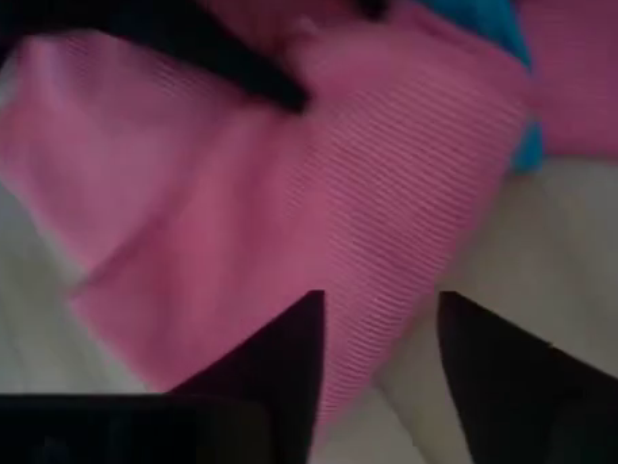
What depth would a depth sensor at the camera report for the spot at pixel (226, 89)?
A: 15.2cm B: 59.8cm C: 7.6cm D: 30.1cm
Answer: A
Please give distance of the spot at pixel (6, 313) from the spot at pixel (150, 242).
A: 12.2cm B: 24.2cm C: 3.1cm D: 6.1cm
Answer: A
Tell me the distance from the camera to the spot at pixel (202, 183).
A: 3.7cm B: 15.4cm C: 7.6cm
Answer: B
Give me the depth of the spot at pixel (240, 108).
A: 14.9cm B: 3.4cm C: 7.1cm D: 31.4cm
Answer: A
